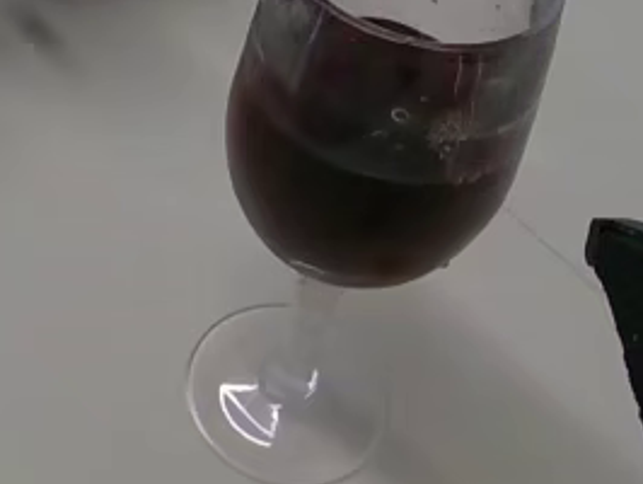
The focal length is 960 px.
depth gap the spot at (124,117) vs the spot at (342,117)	8 inches
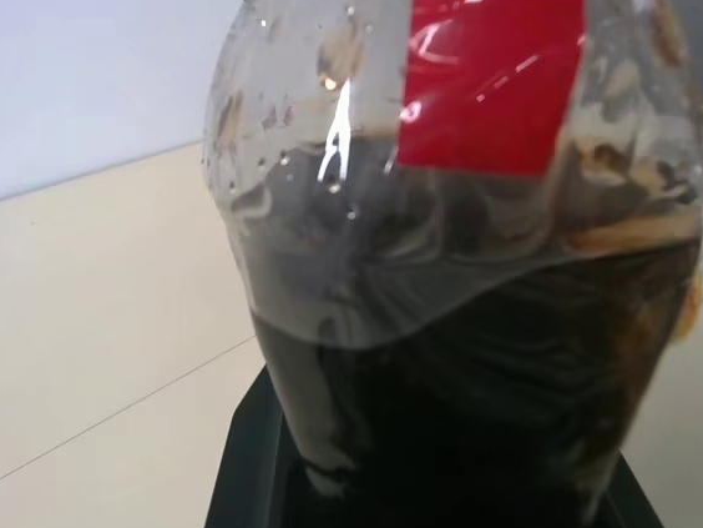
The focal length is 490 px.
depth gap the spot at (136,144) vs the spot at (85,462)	14 inches
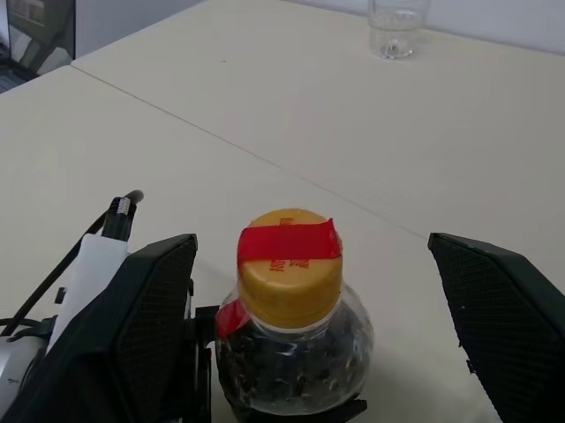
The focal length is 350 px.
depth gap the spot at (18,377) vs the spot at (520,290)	3 inches
